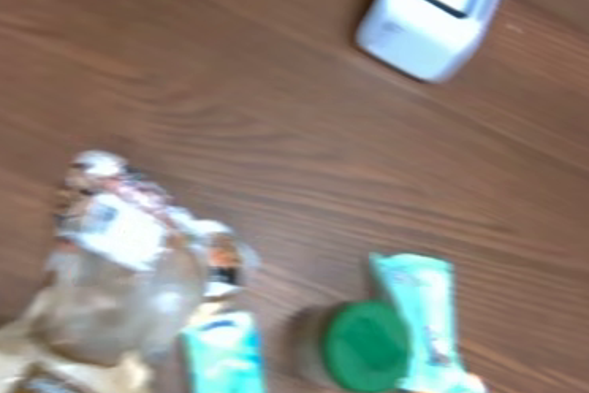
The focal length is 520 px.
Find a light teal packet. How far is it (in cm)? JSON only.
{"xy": [224, 339], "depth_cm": 38.9}
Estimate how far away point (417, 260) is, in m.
0.462
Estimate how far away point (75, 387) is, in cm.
34.1
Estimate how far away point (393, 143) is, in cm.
48.4
